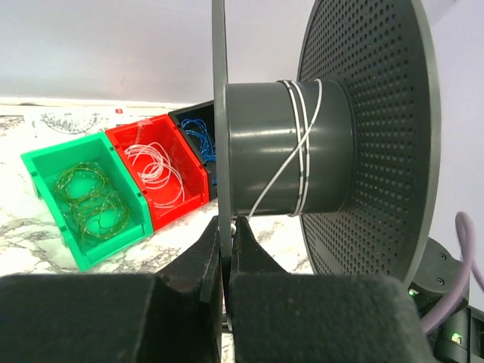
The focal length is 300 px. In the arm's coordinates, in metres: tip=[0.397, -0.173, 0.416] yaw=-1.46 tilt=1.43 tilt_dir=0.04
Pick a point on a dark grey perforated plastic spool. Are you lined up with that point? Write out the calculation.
Dark grey perforated plastic spool: pixel (373, 44)
Spot straight below the gripper: (122, 314)
Error right in the picture ≈ 0.026 m
Error up in the picture ≈ 0.053 m
Picture right, in the arm's axes = (cos(yaw), sin(yaw)) = (cos(-1.46), sin(-1.46)) = (0.111, -0.994)
Picture up, in the arm's axes = (-sin(yaw), cos(yaw)) = (0.994, 0.111)
Move = error right · picture right + error up · picture up = 0.026 · (0.111, -0.994) + 0.053 · (0.994, 0.111) = (0.056, -0.020) m
New position = tip + move = (0.397, -0.173) + (0.056, -0.020) = (0.453, -0.193) m
Length of the move = √(0.056² + (-0.020)²) = 0.059 m
Lined up (within 0.02 m)? 0.059 ≥ 0.02, so no
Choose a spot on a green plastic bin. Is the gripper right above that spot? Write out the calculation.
Green plastic bin: pixel (46, 164)
Spot straight below the gripper: (122, 314)
Error right in the picture ≈ -0.156 m
Error up in the picture ≈ 0.193 m
Picture right, in the arm's axes = (cos(yaw), sin(yaw)) = (cos(-1.46), sin(-1.46)) = (0.111, -0.994)
Picture up, in the arm's axes = (-sin(yaw), cos(yaw)) = (0.994, 0.111)
Move = error right · picture right + error up · picture up = -0.156 · (0.111, -0.994) + 0.193 · (0.994, 0.111) = (0.175, 0.176) m
New position = tip + move = (0.397, -0.173) + (0.175, 0.176) = (0.572, 0.003) m
Length of the move = √(0.175² + 0.176²) = 0.248 m
Lined up (within 0.02 m)? 0.248 ≥ 0.02, so no
